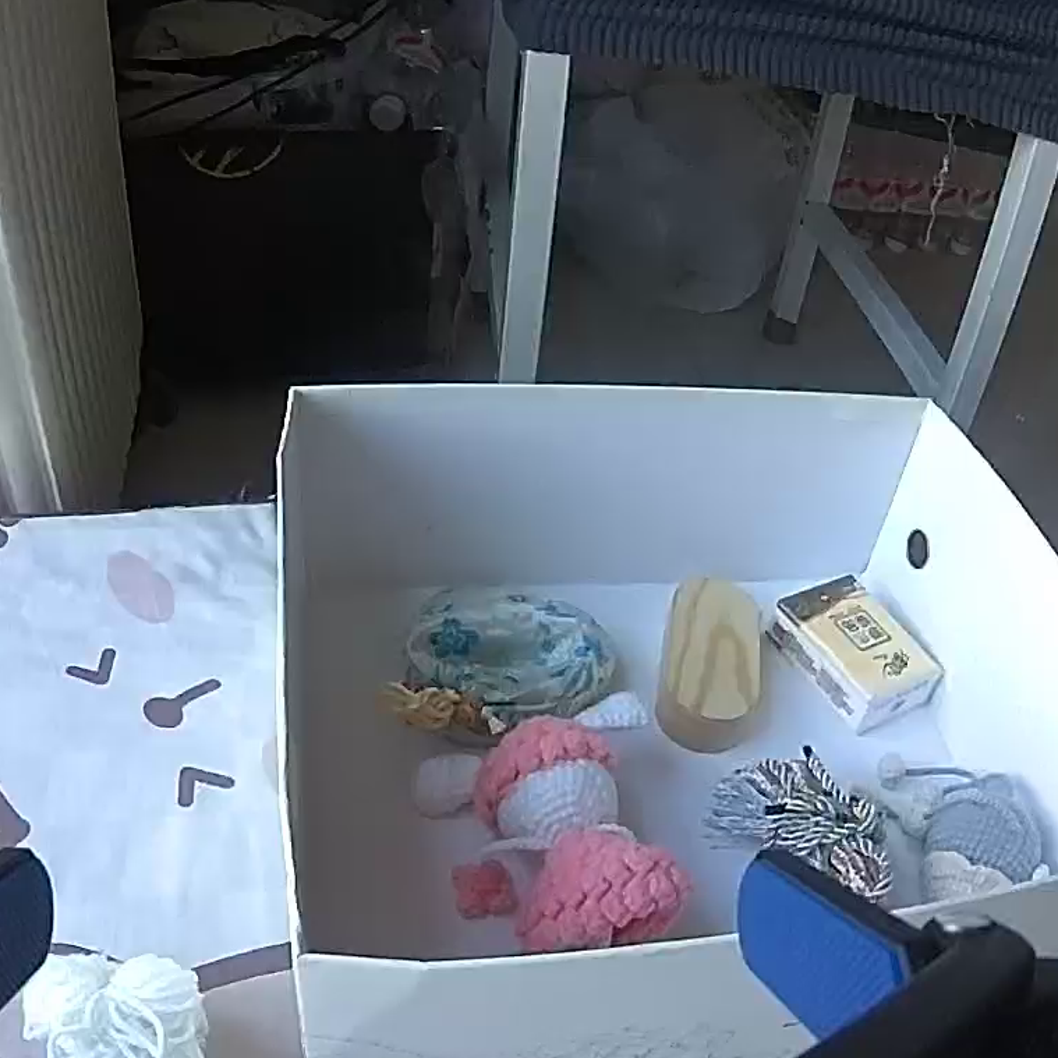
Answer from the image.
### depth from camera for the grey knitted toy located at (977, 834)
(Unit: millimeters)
343

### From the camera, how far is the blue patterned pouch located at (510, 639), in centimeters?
42.9

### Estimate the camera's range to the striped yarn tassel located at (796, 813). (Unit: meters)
0.366

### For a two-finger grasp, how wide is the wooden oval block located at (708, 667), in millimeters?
46

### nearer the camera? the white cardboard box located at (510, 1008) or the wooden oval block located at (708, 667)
white cardboard box

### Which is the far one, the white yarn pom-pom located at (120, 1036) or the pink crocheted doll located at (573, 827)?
pink crocheted doll

